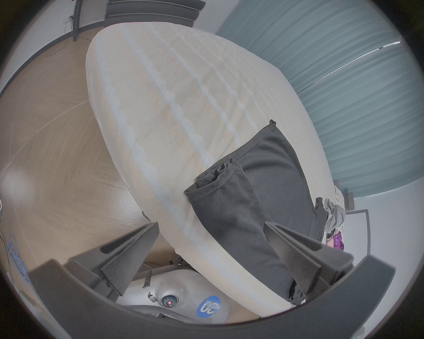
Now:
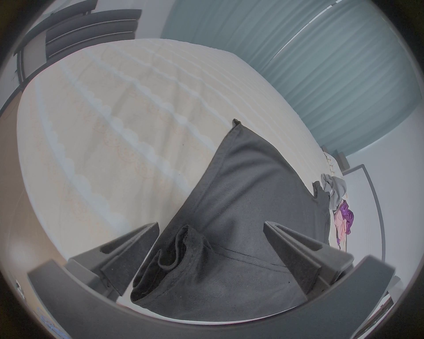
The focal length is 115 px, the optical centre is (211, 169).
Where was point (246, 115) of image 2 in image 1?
[279, 121]
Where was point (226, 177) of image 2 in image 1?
[260, 149]
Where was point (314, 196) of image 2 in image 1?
[315, 207]
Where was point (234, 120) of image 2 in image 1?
[271, 120]
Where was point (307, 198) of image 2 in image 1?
[308, 205]
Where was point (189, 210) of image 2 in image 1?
[238, 155]
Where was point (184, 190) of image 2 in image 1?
[237, 143]
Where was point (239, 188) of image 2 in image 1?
[266, 160]
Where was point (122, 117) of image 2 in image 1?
[208, 87]
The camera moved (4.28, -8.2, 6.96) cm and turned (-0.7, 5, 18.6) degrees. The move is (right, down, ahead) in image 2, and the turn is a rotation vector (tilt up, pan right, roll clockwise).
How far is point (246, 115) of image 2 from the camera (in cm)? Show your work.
In image 1: (279, 121)
Lens distortion: too large to triangulate
Estimated depth ~ 27.6 cm
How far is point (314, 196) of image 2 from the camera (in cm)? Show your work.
In image 1: (315, 207)
Lens distortion: too large to triangulate
Estimated depth ~ 32.2 cm
